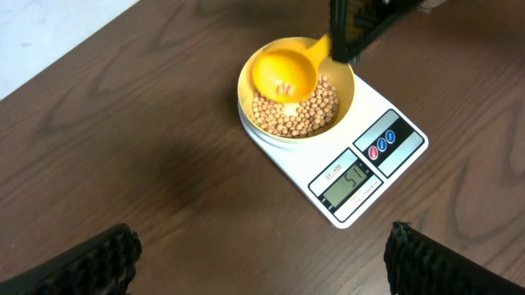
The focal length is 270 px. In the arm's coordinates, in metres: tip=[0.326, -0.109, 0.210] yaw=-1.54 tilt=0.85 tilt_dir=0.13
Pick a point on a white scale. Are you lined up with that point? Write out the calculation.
White scale: pixel (343, 169)
Where the gripper would land if lowered straight down: (282, 251)
Offset right in the image: about 0.070 m
Offset up in the image: about 0.088 m
Image right, in the arm's axes = (cos(yaw), sin(yaw)) = (cos(-1.54), sin(-1.54)) = (0.031, -1.000)
Image up, in the arm's axes = (-sin(yaw), cos(yaw)) = (1.000, 0.031)
Move = offset right * image right + offset up * image up = 0.070 * (0.031, -1.000) + 0.088 * (1.000, 0.031) = (0.090, -0.067) m
New position = tip + move = (0.326, -0.109) + (0.090, -0.067) = (0.416, -0.176) m
Length of the move = sqrt(0.090^2 + (-0.067)^2) = 0.112 m
Lined up (within 0.02 m)? 0.112 >= 0.02, so no
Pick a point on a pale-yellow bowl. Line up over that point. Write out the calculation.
Pale-yellow bowl: pixel (338, 70)
Where the gripper would land if lowered straight down: (282, 251)
Offset right in the image: about 0.067 m
Offset up in the image: about 0.189 m
Image right, in the arm's axes = (cos(yaw), sin(yaw)) = (cos(-1.54), sin(-1.54)) = (0.031, -1.000)
Image up, in the arm's axes = (-sin(yaw), cos(yaw)) = (1.000, 0.031)
Move = offset right * image right + offset up * image up = 0.067 * (0.031, -1.000) + 0.189 * (1.000, 0.031) = (0.191, -0.061) m
New position = tip + move = (0.326, -0.109) + (0.191, -0.061) = (0.517, -0.170) m
Length of the move = sqrt(0.191^2 + (-0.061)^2) = 0.201 m
Lined up before moving (within 0.02 m)? 0.201 >= 0.02, so no
